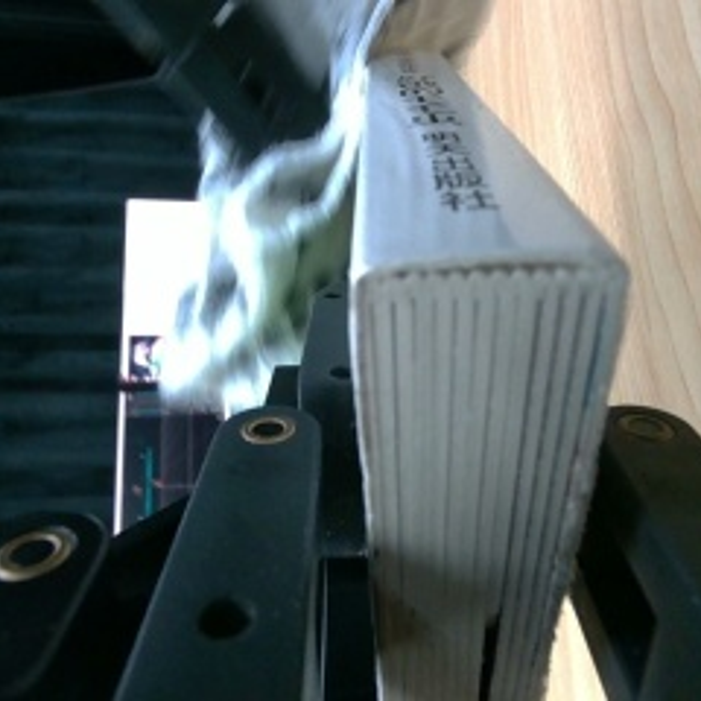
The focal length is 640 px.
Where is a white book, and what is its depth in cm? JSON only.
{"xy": [489, 278], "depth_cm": 5.3}
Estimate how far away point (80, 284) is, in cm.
211.7
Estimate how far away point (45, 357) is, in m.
2.04
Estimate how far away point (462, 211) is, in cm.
6.1
